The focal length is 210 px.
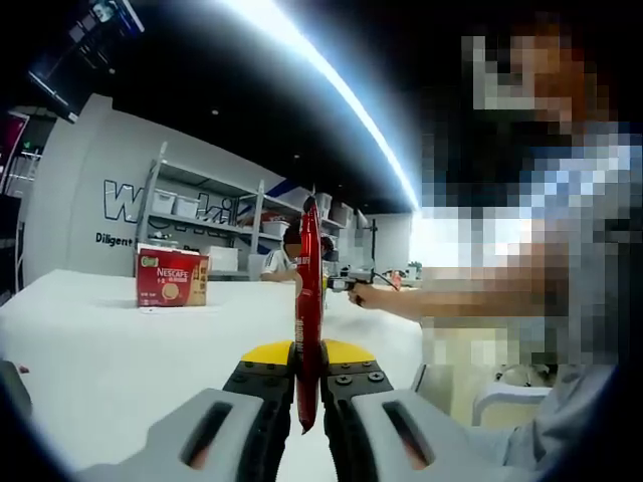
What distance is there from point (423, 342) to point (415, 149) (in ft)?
10.702

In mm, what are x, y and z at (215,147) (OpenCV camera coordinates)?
(-1525, -1492, 2803)

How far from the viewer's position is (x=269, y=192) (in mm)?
3846

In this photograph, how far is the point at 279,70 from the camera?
5.323ft

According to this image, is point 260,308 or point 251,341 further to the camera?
point 260,308

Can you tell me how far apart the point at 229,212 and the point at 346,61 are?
2649 mm

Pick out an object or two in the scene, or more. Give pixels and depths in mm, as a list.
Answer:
- slim red foil coffee pouch (308, 301): 98 mm

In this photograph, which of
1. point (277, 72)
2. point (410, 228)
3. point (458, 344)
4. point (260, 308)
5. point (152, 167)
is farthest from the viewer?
point (410, 228)

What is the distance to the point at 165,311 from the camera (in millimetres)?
467

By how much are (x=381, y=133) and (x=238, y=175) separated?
90.01 inches

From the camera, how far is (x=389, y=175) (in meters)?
3.889

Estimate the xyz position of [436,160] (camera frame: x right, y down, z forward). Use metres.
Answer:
(2.095, -1.421, 2.989)

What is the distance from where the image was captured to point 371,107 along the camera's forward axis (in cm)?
216.9

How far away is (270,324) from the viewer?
1.807 feet

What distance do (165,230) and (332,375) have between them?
2.923 metres

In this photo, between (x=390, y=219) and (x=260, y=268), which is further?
(x=390, y=219)

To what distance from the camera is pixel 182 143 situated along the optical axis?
233.0 cm

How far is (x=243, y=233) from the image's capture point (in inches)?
109.14
